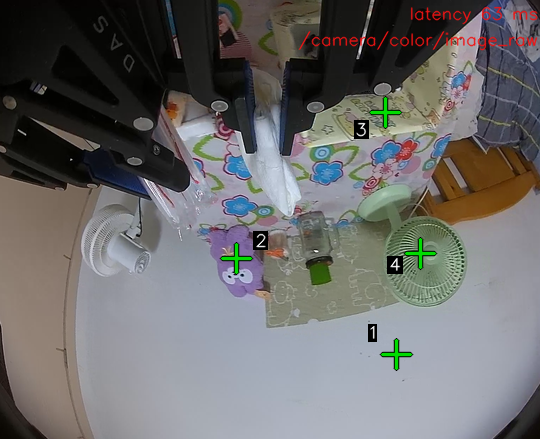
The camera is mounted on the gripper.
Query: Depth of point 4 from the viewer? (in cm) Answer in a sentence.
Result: The camera is 36.5 cm from point 4.
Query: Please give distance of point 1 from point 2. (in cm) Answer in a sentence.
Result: It comes to 54.9 cm.
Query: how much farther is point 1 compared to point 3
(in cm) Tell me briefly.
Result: 22.9 cm.
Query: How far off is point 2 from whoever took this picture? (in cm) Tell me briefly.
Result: Somewhere near 58.1 cm.
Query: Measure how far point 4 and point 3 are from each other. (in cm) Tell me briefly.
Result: 29.9 cm or so.
